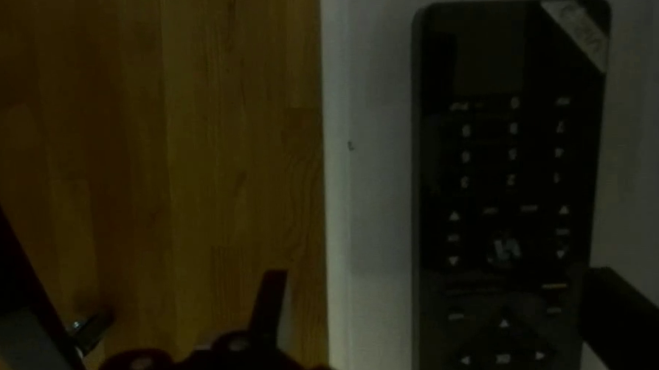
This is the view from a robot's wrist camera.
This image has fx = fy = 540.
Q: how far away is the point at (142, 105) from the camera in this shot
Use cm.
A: Approximately 76.8 cm.
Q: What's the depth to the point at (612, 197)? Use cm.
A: Its depth is about 18.6 cm.
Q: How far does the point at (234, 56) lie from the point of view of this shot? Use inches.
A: Close to 29.9 in.
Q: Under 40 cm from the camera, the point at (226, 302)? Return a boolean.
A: False
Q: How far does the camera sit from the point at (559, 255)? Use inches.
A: Estimated at 6.6 in.
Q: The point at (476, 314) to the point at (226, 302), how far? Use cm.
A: Best guess: 71.6 cm.
